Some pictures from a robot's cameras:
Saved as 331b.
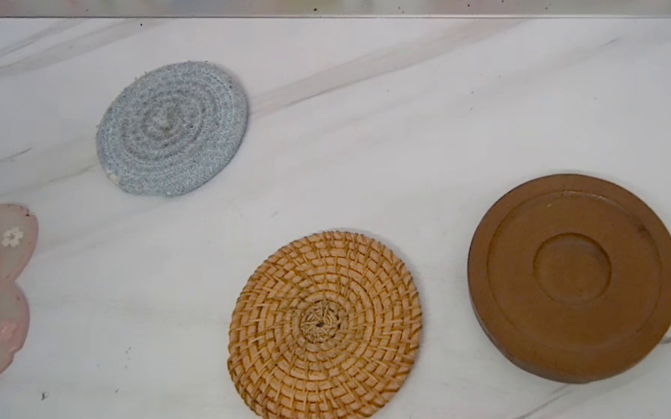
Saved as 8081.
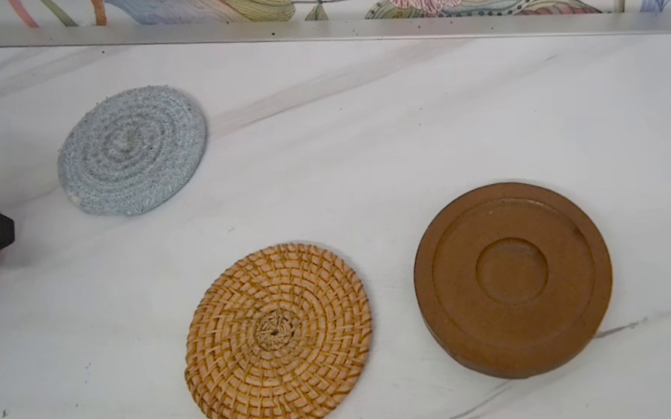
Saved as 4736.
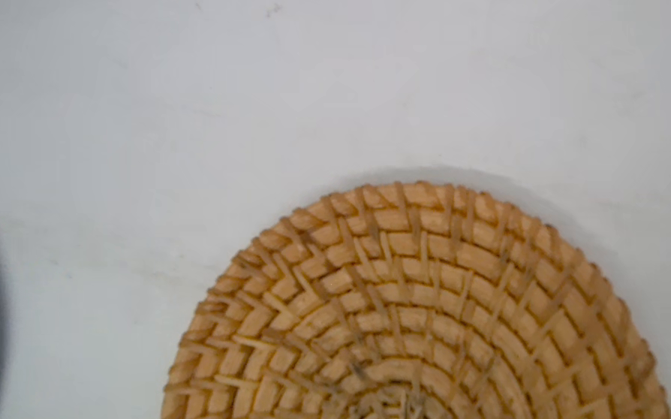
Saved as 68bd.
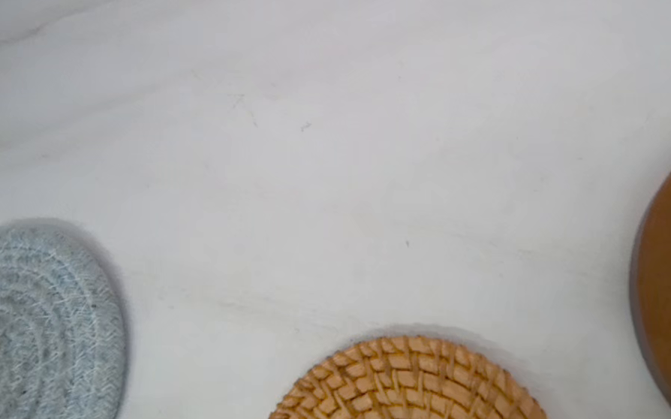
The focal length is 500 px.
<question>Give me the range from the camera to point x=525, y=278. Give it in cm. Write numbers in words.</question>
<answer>fifteen centimetres</answer>
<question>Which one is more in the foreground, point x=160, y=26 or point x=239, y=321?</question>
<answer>point x=239, y=321</answer>
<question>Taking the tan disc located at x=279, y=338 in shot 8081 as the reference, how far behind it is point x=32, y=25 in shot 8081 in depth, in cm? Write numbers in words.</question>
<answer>twenty-six centimetres</answer>
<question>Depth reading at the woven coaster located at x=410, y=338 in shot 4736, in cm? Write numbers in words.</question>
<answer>ten centimetres</answer>
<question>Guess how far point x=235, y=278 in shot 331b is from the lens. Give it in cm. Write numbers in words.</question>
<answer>thirty-one centimetres</answer>
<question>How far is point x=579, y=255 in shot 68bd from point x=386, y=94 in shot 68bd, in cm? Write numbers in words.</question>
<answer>nine centimetres</answer>
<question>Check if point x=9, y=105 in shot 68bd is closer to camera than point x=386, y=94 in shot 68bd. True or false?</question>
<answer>false</answer>
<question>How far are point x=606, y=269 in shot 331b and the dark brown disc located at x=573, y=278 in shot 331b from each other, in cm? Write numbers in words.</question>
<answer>two centimetres</answer>
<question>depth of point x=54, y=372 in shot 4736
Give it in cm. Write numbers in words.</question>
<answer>thirteen centimetres</answer>
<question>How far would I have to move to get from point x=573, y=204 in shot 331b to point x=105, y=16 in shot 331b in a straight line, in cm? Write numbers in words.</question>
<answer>forty-one centimetres</answer>
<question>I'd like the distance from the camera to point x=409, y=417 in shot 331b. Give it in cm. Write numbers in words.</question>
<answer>twenty-four centimetres</answer>
